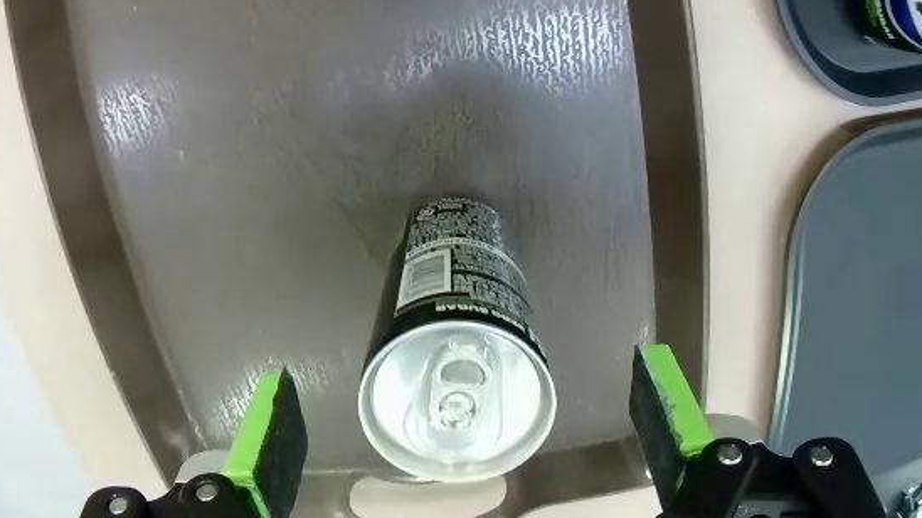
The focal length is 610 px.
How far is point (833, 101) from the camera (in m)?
0.243
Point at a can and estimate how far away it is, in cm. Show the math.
Position in the image: (458, 401)
Opposite edges: (364, 365), (530, 320)
Size in the image = √((530 − 364)² + (365 − 320)²) = 172 px
True size ≈ 4.5 cm
Distance from the camera = focal length × true size ÷ size in the image = 610 × 4.5 ÷ 172 = 16.0 cm
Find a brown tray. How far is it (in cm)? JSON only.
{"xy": [244, 105], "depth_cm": 25.0}
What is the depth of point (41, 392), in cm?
31.0
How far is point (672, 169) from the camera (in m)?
0.246
